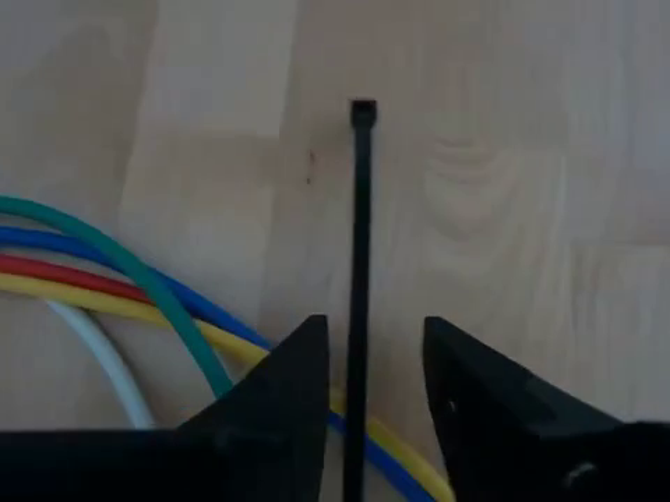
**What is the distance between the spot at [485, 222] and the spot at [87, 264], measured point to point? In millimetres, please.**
110 millimetres

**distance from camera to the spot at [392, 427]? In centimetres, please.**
11.4 centimetres

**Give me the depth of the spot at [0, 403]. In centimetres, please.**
11.6 centimetres

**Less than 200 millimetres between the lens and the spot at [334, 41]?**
yes

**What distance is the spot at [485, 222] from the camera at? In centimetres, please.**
12.9 centimetres

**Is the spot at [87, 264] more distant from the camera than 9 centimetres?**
yes

